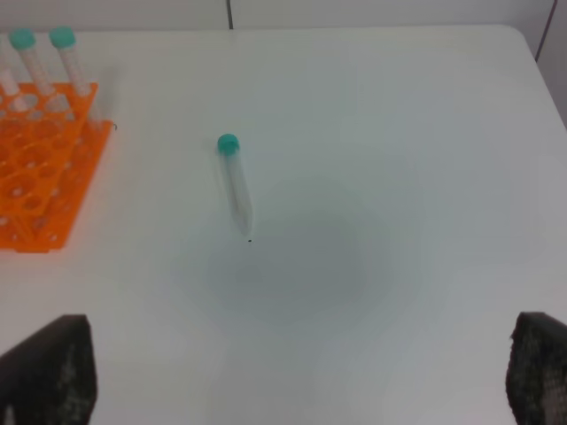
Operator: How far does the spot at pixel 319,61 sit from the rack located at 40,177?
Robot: 13.8 inches
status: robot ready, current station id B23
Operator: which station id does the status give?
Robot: B23
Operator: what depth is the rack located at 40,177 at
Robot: Estimated at 17.9 inches.
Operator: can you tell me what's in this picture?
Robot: a clear tube with a teal cap lies on a white surface, with an orange rack holding more capped tubes off to the left and dark gripper fingers at the bottom corners.
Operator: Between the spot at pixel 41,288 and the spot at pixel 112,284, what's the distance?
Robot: Around 2.3 inches, point to point.
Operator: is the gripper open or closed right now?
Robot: it's open.
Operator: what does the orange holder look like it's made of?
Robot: plastic, by the look of it
